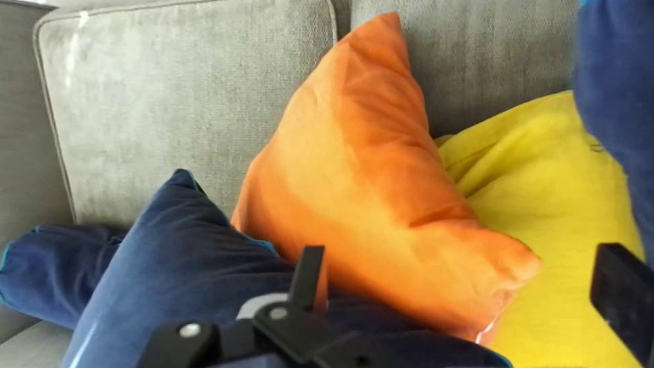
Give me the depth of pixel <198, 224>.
19.0 inches.
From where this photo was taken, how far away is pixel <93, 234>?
33.0 inches.
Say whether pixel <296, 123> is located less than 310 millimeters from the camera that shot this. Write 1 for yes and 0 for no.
0
